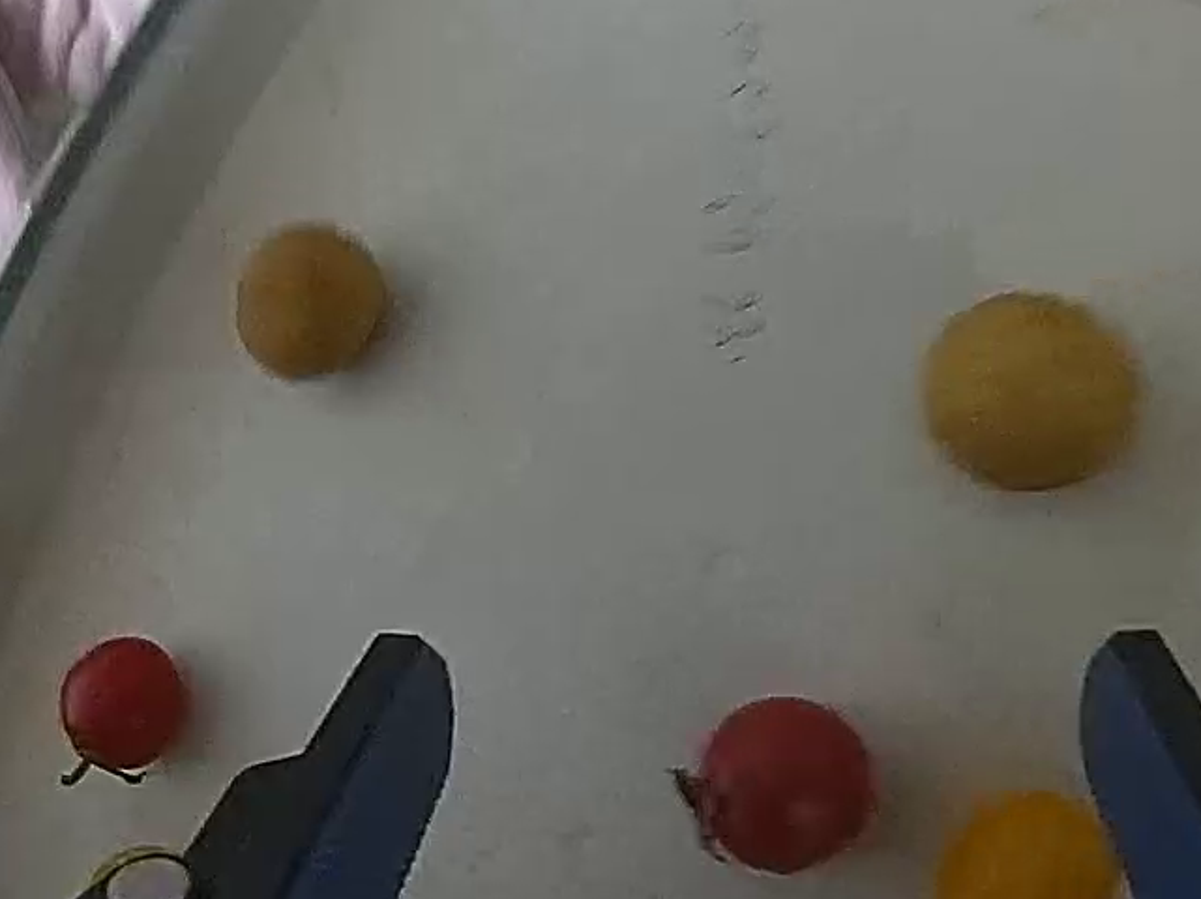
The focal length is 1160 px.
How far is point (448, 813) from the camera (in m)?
0.163
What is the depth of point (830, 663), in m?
0.155
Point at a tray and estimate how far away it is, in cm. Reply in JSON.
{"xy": [692, 75], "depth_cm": 18.8}
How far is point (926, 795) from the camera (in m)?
0.147
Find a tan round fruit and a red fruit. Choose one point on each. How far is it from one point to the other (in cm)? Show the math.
Tan round fruit: at (1035, 388), depth ~ 13.8 cm
Red fruit: at (774, 795), depth ~ 13.4 cm
Difference across the image ~ 5.9 cm
Depth difference = 13.8 - 13.4 = 0.4 cm
Distance = sqrt(difference across the image**2 + depth difference**2) = sqrt(5.9**2 + 0.4**2) = 5.9 cm
